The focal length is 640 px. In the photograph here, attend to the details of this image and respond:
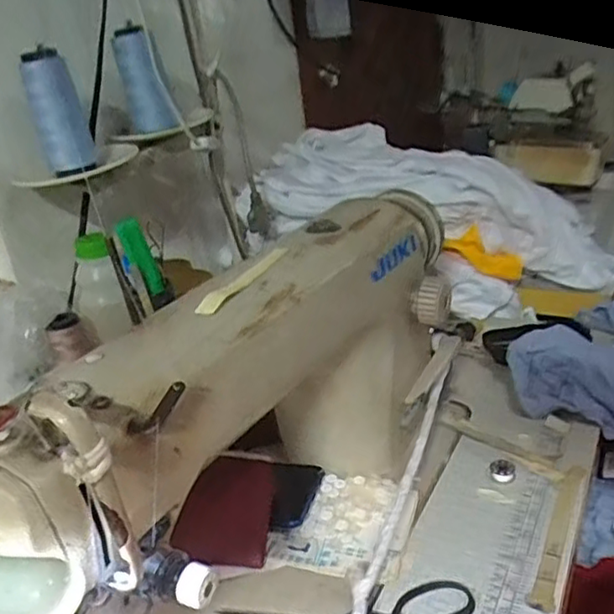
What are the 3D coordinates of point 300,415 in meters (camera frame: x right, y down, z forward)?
(-0.005, 0.091, 0.543)

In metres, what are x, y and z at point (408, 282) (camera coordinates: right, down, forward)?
(0.089, -0.022, 0.565)

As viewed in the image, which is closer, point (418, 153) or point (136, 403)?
point (136, 403)

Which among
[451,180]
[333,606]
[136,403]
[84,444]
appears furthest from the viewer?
[451,180]

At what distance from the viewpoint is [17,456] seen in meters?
0.267

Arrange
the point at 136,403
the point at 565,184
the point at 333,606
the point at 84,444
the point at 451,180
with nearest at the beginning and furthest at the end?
the point at 84,444, the point at 136,403, the point at 333,606, the point at 451,180, the point at 565,184

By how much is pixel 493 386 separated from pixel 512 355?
0.047 metres

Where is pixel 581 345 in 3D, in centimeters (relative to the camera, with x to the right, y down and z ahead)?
(28.5, 4.0, 66.9)

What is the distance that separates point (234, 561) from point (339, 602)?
8.6cm

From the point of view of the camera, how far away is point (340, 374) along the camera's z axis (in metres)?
0.508

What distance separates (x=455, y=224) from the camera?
32.95 inches

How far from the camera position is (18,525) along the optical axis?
0.837 ft

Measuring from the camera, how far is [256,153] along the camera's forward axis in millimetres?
1028

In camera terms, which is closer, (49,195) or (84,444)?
(84,444)

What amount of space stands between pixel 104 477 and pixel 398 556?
289mm

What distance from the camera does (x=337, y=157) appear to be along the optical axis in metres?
0.880

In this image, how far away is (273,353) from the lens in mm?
392

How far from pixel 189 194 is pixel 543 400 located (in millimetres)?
559

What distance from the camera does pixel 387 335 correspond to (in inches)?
21.27

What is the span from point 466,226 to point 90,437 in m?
0.676

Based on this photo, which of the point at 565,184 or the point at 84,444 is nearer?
the point at 84,444

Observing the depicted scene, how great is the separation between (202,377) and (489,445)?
0.351 m

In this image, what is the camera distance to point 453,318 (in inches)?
33.73
